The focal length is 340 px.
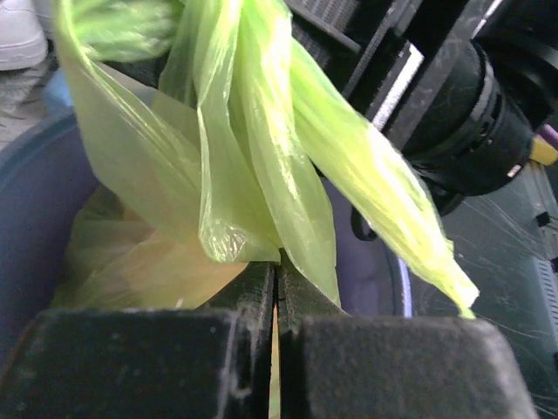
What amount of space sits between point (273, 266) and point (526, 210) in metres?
0.69

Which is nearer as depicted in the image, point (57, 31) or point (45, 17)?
point (57, 31)

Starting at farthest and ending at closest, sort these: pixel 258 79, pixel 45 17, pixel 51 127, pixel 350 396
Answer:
pixel 45 17 > pixel 51 127 > pixel 258 79 > pixel 350 396

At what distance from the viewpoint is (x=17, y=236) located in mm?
191

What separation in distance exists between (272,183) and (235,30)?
0.05 metres

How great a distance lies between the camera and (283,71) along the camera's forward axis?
0.11 metres

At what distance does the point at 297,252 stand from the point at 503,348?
0.09 meters

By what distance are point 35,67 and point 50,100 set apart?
121mm

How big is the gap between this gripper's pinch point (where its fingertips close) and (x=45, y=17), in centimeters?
56.9

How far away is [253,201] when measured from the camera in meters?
0.12

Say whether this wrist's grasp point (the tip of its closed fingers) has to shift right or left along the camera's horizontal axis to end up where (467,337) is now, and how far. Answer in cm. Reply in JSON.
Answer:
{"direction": "right", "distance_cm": 2.1}

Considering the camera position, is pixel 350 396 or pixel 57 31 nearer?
pixel 350 396

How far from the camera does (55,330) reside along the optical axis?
3.4 cm

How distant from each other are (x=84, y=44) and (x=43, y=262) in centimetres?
15.0

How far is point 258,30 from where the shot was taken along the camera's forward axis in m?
0.11

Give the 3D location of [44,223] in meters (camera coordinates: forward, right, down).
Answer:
(0.213, -0.149, 0.005)

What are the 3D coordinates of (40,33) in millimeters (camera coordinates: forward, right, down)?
(486, -344, -262)

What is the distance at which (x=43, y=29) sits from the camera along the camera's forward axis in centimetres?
50.0

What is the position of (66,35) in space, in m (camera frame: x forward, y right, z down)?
(0.120, -0.076, -0.064)

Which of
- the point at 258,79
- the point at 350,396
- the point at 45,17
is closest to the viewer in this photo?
the point at 350,396

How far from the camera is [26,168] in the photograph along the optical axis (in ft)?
0.63

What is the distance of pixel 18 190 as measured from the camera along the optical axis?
0.625ft

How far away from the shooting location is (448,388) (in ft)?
0.10

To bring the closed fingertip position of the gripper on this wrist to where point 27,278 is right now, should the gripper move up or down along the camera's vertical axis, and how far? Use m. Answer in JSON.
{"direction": "down", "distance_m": 0.022}

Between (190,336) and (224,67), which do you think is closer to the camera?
(190,336)

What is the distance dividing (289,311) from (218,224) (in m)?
0.05

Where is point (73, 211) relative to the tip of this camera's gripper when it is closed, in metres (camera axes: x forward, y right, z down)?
(0.084, -0.141, -0.018)
